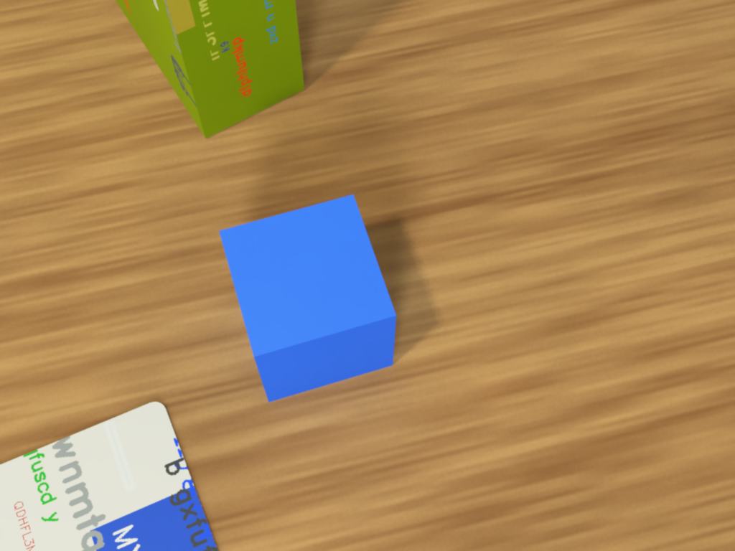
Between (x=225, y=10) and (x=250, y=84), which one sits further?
(x=250, y=84)

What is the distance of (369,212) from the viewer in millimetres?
269

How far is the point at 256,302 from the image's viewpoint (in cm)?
21.8

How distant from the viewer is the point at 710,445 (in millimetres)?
239

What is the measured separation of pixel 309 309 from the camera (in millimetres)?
218

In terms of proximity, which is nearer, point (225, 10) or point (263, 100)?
point (225, 10)

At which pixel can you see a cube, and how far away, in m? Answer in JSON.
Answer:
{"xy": [311, 297], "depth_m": 0.219}

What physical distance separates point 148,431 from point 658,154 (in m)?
0.170

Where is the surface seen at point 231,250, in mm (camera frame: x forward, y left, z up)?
(224, 34, 6)

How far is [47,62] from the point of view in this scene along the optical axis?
0.293m

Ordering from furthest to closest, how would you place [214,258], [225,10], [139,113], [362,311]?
[139,113] → [214,258] → [225,10] → [362,311]

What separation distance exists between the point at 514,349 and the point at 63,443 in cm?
12.3

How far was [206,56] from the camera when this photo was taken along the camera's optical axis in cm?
24.9

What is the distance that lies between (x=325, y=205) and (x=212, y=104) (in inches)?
2.40

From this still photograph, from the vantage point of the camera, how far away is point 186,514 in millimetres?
231

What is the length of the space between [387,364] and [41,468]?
0.094m

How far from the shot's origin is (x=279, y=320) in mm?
216

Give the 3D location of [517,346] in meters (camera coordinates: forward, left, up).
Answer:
(0.251, -0.041, -0.020)
